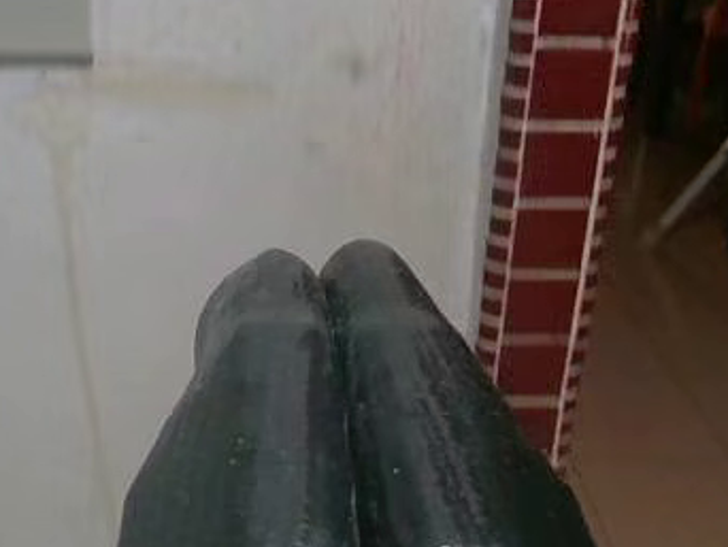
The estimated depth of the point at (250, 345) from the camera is 73 millimetres.
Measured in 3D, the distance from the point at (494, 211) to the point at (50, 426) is 378 millimetres.
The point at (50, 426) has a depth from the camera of 662 millimetres.
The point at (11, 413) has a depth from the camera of 659 millimetres.
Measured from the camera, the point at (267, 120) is 569 millimetres away.
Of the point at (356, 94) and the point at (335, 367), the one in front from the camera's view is the point at (335, 367).
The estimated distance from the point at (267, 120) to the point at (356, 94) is 61 millimetres.
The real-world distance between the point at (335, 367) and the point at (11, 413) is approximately 653 millimetres.
